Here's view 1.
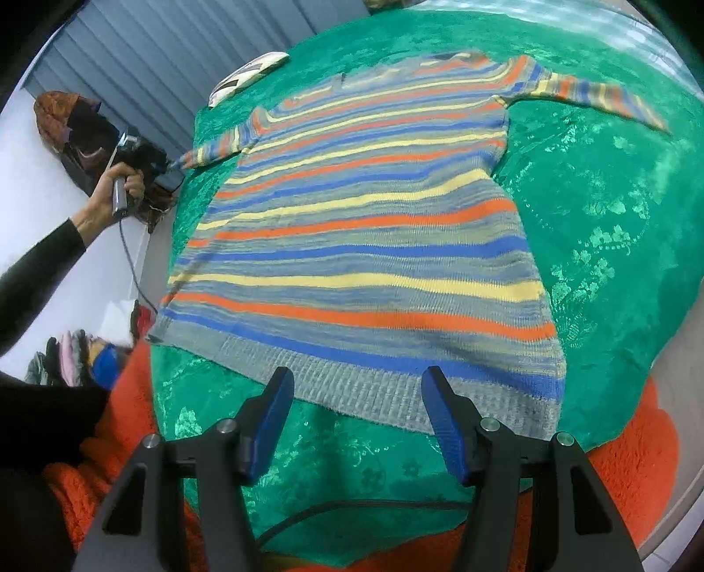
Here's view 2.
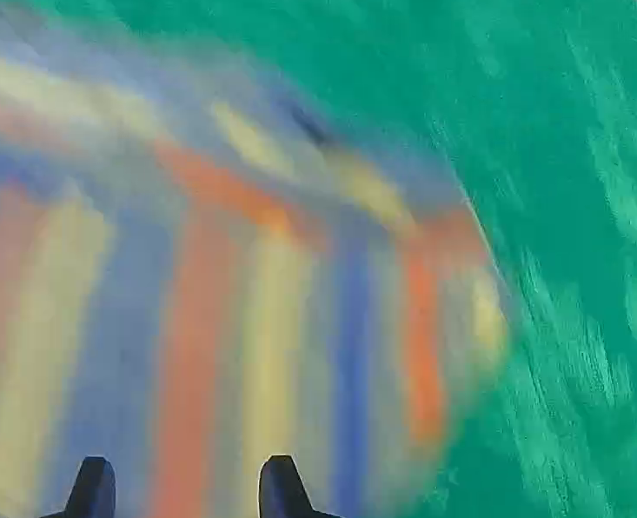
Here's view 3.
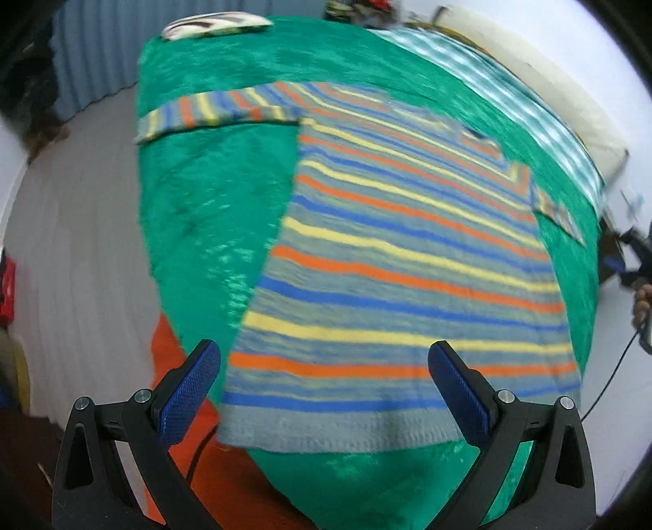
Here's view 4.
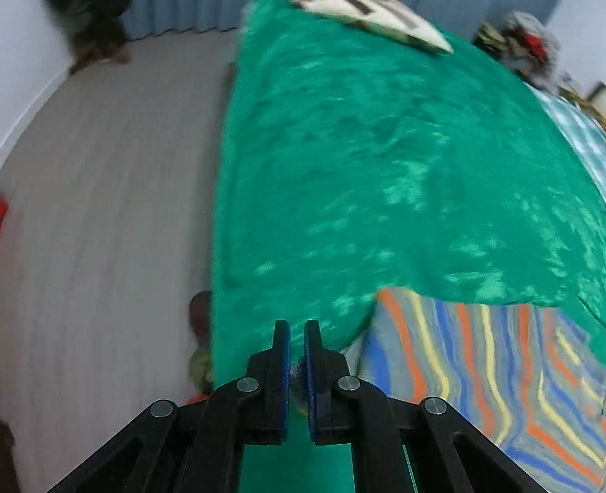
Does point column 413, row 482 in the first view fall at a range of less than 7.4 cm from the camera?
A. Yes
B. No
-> B
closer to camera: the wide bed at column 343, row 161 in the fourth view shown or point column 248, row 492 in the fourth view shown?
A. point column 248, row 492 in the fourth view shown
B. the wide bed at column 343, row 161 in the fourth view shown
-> A
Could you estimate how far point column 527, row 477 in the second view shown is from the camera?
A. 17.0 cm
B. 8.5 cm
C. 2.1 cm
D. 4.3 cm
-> A
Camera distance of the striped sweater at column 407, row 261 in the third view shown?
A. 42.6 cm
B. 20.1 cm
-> B
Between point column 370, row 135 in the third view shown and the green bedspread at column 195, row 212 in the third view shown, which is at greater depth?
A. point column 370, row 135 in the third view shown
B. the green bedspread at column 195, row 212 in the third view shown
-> A
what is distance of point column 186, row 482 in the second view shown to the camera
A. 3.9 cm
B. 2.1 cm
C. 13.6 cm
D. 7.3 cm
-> C
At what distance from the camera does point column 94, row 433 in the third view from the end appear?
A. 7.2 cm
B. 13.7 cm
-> B
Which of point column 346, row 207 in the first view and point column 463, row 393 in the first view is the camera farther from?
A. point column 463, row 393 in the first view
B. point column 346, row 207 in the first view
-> B
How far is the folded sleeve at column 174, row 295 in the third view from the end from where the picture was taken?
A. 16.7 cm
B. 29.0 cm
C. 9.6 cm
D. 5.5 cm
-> A
